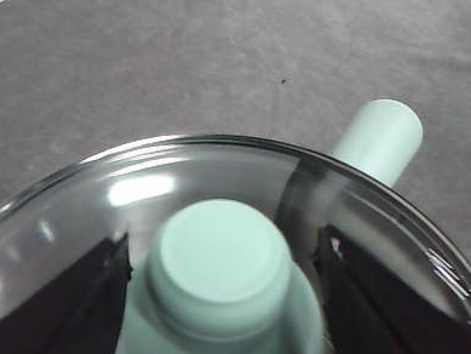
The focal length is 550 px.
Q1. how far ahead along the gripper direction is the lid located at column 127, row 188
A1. 0.06 m from the fingertips.

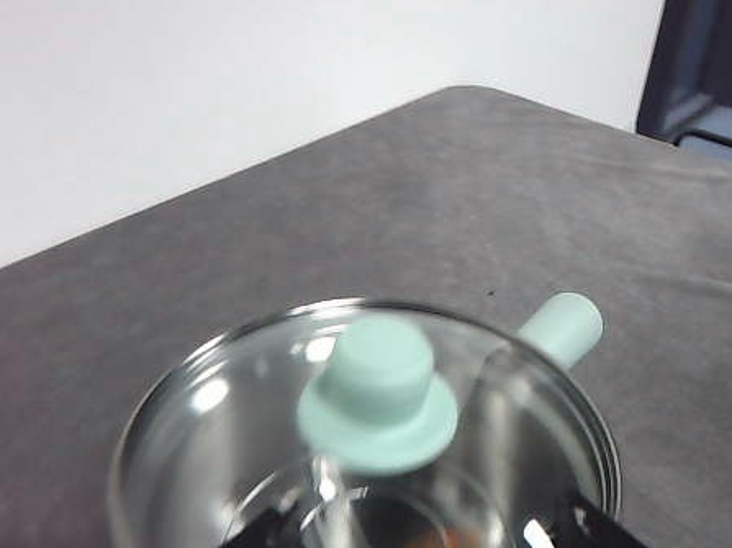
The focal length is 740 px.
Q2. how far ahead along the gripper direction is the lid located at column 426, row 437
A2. 0.10 m from the fingertips.

